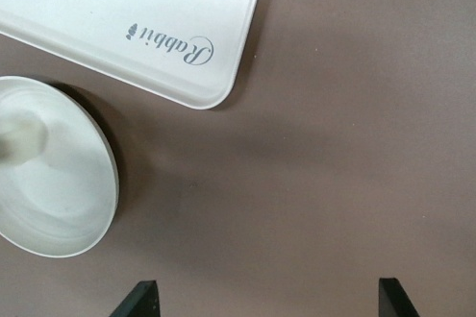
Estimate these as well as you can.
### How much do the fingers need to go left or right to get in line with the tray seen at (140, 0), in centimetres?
12.6 centimetres left

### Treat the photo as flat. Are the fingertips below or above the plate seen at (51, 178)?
below

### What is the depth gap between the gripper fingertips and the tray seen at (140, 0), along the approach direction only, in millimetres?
194 millimetres

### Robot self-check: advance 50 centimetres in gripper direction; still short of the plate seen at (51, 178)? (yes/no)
no

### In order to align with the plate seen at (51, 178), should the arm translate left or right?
left

